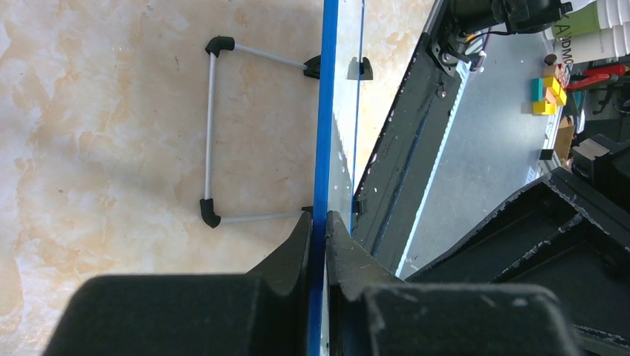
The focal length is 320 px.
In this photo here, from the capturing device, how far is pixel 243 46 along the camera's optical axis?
0.918 feet

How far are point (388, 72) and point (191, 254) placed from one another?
12.28 inches

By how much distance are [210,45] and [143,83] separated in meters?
0.062

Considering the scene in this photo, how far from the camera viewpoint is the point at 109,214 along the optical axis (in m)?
0.223

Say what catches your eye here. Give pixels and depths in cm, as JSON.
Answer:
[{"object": "cups", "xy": [593, 27], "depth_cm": 69.5}]

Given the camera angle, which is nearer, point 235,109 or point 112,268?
point 112,268

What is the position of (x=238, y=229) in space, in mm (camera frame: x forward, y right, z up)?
(286, -73, -46)

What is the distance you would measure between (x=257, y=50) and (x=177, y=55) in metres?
0.071

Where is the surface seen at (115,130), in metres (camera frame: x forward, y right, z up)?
(0.224, -0.144, 0.033)

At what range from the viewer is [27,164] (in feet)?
0.640

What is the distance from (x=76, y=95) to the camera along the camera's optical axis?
0.209 m

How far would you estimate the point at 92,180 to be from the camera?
0.216 m

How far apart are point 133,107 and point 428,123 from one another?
0.375m

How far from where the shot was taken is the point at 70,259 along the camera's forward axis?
0.210 meters

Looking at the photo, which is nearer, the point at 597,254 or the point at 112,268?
the point at 597,254

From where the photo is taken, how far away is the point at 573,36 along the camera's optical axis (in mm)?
738

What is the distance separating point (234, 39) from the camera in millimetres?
276
